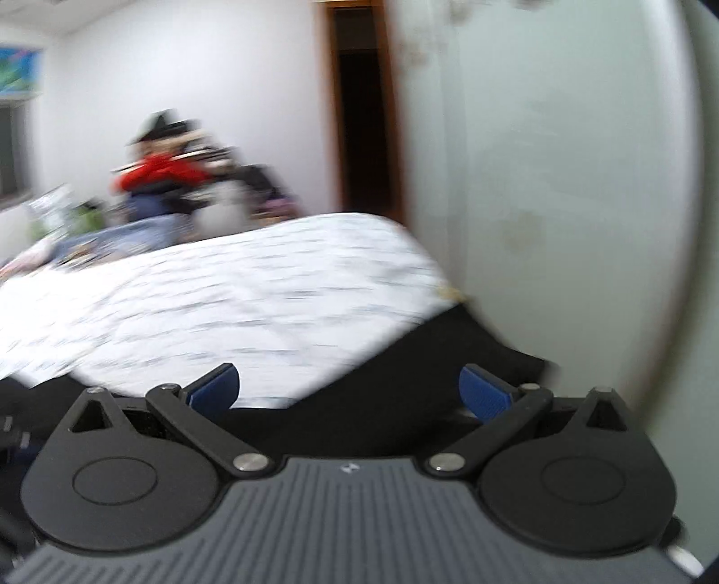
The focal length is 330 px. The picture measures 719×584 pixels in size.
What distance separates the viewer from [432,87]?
967 mm

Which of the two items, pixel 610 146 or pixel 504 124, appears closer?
pixel 610 146

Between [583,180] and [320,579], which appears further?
[583,180]

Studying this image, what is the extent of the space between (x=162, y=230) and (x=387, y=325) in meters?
1.329

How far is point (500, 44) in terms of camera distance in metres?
0.493

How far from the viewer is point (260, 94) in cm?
224.3

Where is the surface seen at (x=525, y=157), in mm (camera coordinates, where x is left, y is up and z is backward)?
(-305, 257, -527)

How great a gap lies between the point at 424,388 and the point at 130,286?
539 mm

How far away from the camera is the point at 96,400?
69 mm

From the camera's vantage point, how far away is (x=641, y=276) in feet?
0.976

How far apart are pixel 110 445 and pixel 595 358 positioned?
0.536 meters

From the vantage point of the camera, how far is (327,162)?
258.7 cm

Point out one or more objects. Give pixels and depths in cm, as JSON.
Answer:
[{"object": "white bedspread", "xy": [225, 292], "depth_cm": 41.1}]

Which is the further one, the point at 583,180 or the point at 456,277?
the point at 456,277

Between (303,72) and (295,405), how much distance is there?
2.771 metres

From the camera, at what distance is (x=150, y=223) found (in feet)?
4.037

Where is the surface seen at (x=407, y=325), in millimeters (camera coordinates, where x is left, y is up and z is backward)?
(-41, -26, -289)

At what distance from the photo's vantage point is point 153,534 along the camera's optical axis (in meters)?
0.035
